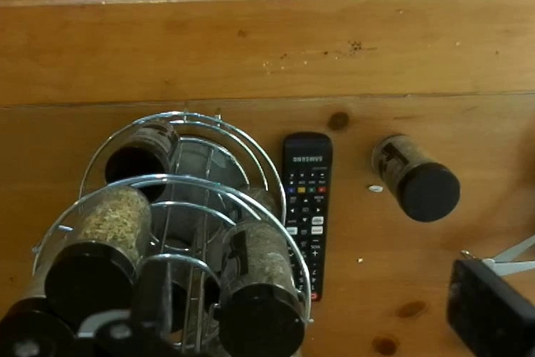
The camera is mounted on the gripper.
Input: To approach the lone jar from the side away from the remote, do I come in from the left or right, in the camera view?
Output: Right
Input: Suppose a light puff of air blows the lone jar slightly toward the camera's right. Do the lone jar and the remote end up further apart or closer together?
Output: Further apart
